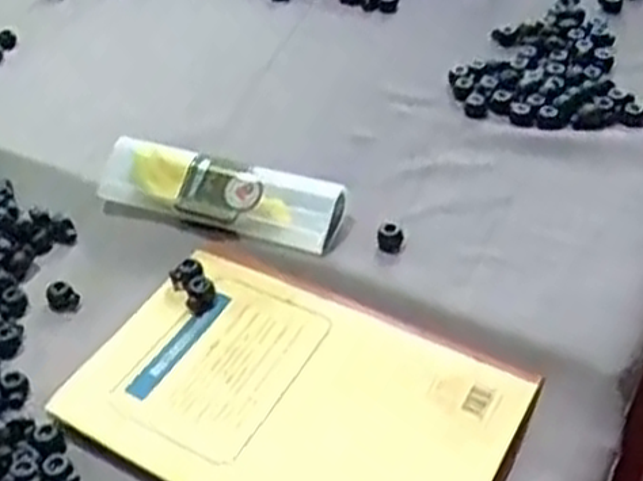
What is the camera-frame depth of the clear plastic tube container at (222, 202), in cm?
58.3
